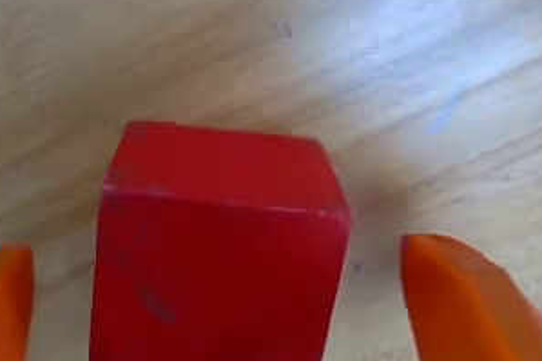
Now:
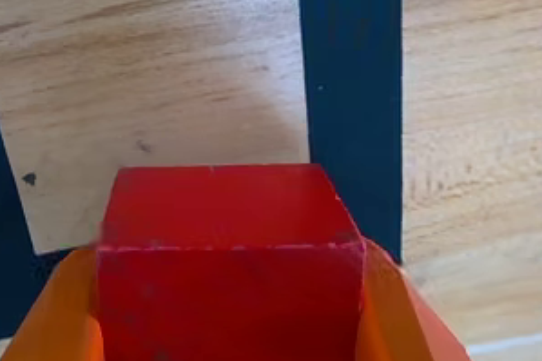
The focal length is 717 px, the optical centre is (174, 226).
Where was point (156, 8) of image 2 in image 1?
out of view
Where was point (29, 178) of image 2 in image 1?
out of view
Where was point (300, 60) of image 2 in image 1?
out of view
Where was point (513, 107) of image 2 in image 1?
out of view
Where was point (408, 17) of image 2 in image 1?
out of view
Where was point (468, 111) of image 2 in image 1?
out of view
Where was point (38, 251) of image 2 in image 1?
out of view
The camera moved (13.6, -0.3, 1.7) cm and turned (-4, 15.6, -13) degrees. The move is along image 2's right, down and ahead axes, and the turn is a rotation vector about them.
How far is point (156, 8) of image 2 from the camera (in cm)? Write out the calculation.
Match in image 1: out of view, so can't triangulate
Depth by eye ≈ 13.4 cm
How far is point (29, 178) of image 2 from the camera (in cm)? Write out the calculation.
Match in image 1: out of view, so can't triangulate
Depth by eye ≈ 14.8 cm
